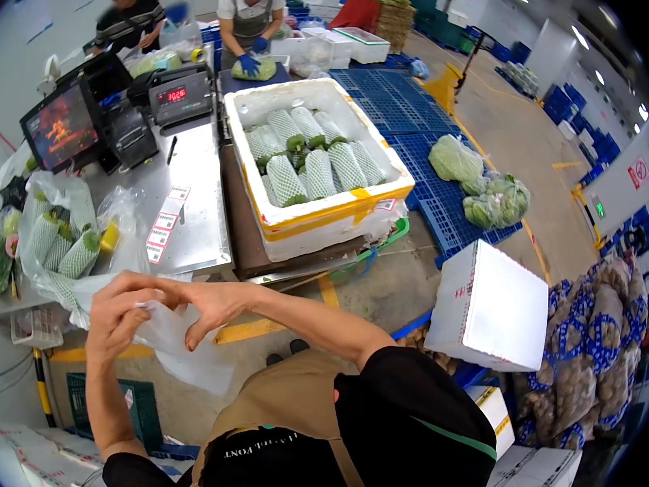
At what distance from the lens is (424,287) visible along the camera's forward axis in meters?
1.533

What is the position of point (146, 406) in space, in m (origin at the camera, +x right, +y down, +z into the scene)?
(-0.961, 0.915, 0.897)

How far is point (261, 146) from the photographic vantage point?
0.829 meters

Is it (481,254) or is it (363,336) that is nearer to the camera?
(363,336)

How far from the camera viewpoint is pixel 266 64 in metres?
1.230

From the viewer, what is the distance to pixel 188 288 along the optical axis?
28.2cm

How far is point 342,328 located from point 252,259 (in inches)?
21.49

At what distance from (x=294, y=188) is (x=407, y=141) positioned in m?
1.579

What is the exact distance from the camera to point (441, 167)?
1.696 metres

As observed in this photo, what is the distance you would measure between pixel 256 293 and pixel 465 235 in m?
1.678

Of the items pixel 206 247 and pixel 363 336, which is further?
pixel 206 247

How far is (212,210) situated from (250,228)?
24.5 cm

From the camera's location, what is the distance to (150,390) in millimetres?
970

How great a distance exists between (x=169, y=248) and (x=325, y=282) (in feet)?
3.177

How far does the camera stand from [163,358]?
0.505m

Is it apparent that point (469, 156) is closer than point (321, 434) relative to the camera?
No

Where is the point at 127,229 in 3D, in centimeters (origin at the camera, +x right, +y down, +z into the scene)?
(-56.7, -4.3, 55.9)

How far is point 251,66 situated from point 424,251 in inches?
64.70

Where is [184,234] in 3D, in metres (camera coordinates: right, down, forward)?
(-0.390, -0.027, 0.619)

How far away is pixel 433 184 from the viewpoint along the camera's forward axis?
67.93 inches

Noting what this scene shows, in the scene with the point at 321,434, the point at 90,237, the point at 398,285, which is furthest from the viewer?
the point at 398,285

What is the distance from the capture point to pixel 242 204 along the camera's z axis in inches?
35.91

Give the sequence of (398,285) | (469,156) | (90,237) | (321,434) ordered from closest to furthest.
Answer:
(321,434)
(90,237)
(398,285)
(469,156)
